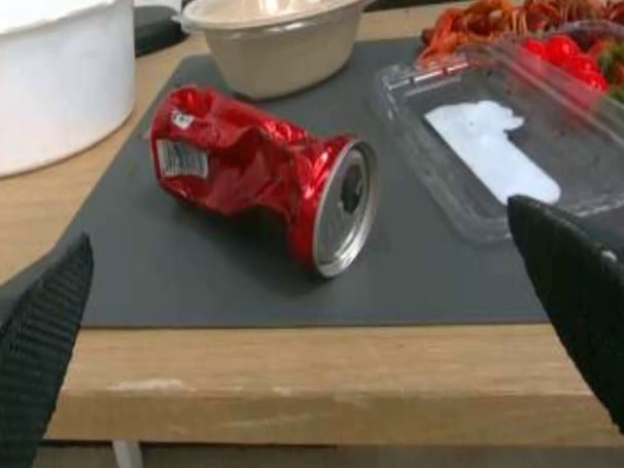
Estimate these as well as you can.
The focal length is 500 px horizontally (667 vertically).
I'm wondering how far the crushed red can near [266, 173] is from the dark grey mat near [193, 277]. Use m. 0.055 m
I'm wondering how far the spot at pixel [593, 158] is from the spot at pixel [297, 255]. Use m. 0.188 m
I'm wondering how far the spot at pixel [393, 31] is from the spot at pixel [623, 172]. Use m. 0.345 m
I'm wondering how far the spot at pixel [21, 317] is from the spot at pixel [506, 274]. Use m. 0.210 m
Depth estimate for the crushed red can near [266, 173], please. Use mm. 241 mm
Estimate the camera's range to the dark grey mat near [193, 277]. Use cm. 25.0 cm
